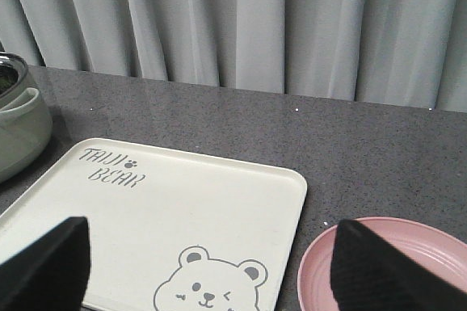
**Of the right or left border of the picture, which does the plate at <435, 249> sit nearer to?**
right

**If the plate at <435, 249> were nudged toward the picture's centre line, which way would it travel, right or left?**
left

